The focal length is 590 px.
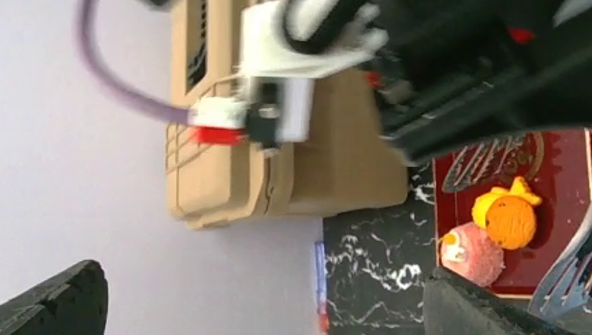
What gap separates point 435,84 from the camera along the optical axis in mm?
197

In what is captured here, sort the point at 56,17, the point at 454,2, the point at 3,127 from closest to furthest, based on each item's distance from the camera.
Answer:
the point at 454,2
the point at 3,127
the point at 56,17

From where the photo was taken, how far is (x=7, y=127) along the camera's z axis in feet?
2.257

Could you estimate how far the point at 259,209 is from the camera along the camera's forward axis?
1.734 feet

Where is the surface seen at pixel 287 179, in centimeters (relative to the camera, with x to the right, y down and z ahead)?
(-0.8, 1.2, 52.9)

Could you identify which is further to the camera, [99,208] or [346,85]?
[99,208]

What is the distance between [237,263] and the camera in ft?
2.509

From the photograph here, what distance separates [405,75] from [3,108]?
24.63 inches

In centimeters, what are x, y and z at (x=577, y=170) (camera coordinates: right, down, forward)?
(20.9, 0.3, 44.6)

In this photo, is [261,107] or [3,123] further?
[3,123]

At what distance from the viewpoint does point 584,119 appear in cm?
20.7

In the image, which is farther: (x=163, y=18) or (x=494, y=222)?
(x=163, y=18)

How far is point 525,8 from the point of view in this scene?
19.0 centimetres

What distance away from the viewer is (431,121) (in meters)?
0.192

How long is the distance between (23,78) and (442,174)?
499mm

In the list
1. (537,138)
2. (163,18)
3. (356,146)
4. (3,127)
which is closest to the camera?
(537,138)

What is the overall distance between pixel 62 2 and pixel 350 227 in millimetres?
457

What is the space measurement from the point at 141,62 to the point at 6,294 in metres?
0.328

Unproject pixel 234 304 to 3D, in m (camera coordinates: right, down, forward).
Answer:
(-0.080, 0.177, 0.753)

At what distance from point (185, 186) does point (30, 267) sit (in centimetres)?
21.6

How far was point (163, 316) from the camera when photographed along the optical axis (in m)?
0.714

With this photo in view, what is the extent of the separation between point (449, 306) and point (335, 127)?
46.0cm

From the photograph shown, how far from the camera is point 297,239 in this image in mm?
804
